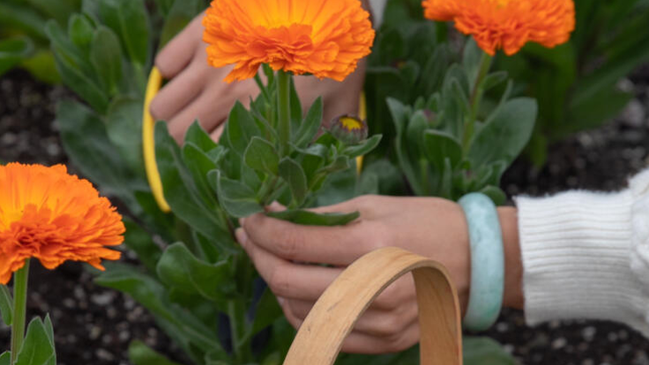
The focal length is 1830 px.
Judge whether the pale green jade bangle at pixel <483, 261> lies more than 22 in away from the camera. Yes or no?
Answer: Yes
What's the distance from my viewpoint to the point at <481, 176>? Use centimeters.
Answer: It's about 99.7 cm away.
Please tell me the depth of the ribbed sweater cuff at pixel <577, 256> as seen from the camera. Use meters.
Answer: I'd say 0.969 m.
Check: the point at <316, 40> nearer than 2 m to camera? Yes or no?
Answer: Yes
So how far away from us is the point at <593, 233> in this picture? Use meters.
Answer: About 0.964 m.
